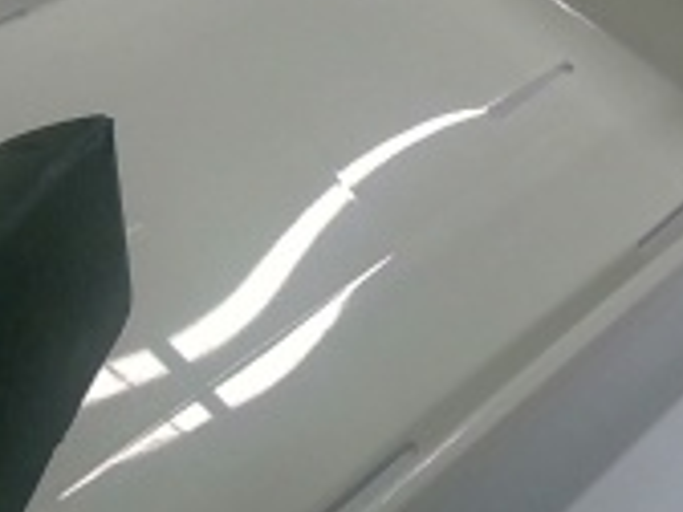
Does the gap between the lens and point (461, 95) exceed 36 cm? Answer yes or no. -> No
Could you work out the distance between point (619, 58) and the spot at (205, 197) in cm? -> 13.4
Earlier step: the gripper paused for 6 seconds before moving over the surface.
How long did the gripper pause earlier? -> 6 seconds
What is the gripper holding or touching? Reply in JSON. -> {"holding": null, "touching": null}
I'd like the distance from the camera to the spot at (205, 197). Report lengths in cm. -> 23.3
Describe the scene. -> A smooth, glossy, pale grey surface fills most of the view, with bright curved reflections across it. A dark greenish-black shape juts in from the left edge. Towards the lower right there are pale edges and thin dark slots or lines.
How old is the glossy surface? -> I can't tell its age from a photo.
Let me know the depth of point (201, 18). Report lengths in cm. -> 26.8
